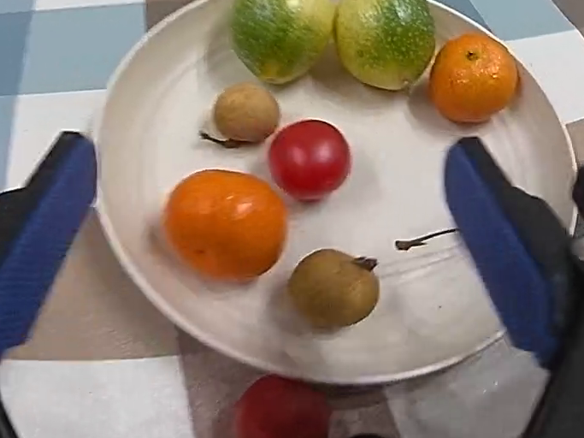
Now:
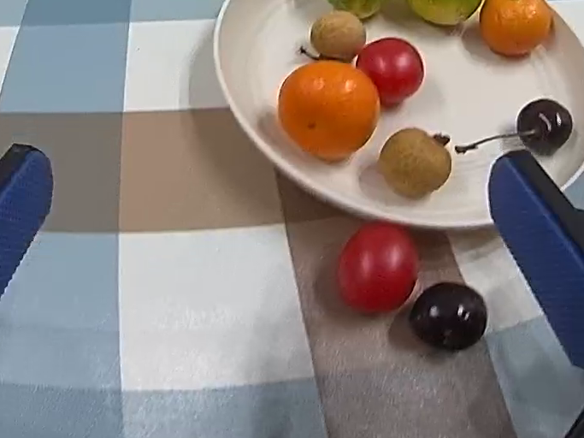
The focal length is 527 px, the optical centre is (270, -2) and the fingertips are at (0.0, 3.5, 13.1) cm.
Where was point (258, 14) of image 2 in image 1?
[155, 89]
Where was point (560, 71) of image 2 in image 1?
[527, 138]
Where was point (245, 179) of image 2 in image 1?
[134, 301]
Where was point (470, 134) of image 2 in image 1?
[414, 228]
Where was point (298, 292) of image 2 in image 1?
[195, 434]
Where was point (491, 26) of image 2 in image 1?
[443, 91]
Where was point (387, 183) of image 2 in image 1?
[300, 314]
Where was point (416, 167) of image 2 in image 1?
[332, 304]
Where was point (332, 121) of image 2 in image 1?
[225, 248]
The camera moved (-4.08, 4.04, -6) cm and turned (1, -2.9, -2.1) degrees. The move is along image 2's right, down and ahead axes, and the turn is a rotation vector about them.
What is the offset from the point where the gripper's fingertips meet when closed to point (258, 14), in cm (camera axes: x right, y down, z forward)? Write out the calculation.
In image 1: (155, 89)
Lens distortion: small
Without the rotation = (155, 89) rotated by (-1, 2.9, 2.1) degrees = (179, 94)
Disparity in y = 94 - 14 = 80 px
Pixels from centre = 94 - (-2) = 96 px
Depth = (focal length × move down - pixels from centre × move ahead) / disparity = (527 × 4.04 - 96 × (-6)) / 80 = (2129.08 - (-576)) / 80 = 2705.08 / 80 = 33.8 cm
Right of the camera = (x - centre x) × depth / focal length = (258 - 270) × 33.8 / 527 = -0.8 cm
Down from the camera = (y - centre y) × depth / focal length = (14 - (-2)) × 33.8 / 527 = 1.0 cm
Offset = (right, down, depth) - fingertips = (-0.8, 1.0, 33.8) - (0.0, 3.5, 13.1) = (-0.8, -2.5, 20.7) cm
Between the fingers? no
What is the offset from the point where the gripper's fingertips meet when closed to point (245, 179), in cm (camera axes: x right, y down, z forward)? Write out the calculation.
In image 1: (134, 301)
Lens distortion: too large to triangulate
Estimated depth ≈ 25.8 cm
Right of the camera ≈ -1.3 cm
Down from the camera ≈ 9.2 cm
Offset = (right, down, depth) - fingertips = (-1.3, 9.2, 25.8) - (0.0, 3.5, 13.1) = (-1.3, 5.7, 12.7) cm
Between the fingers? no
